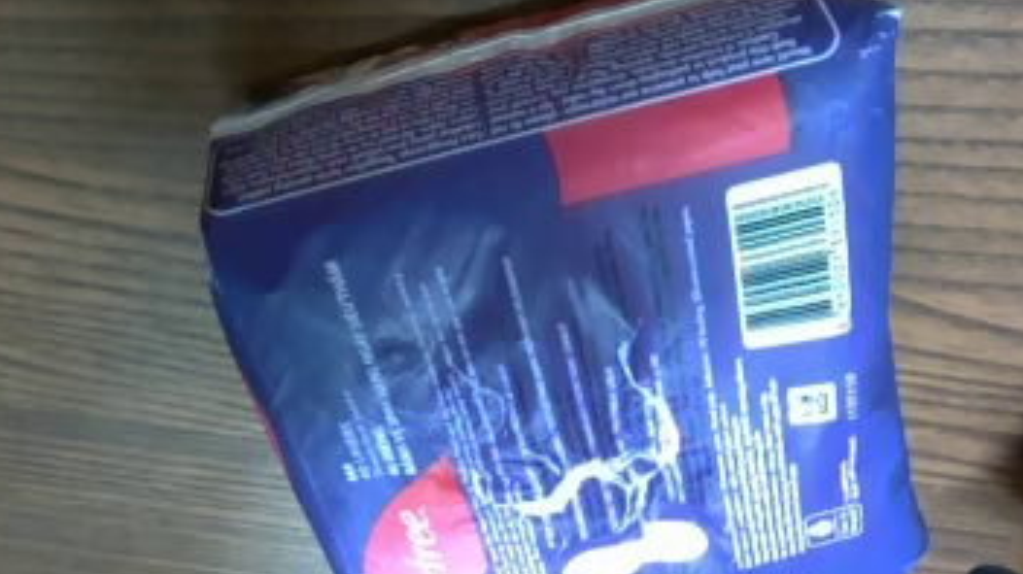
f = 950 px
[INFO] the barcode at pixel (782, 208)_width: 0.018 m
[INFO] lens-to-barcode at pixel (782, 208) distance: 0.154 m
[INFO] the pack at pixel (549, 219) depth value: 0.154 m
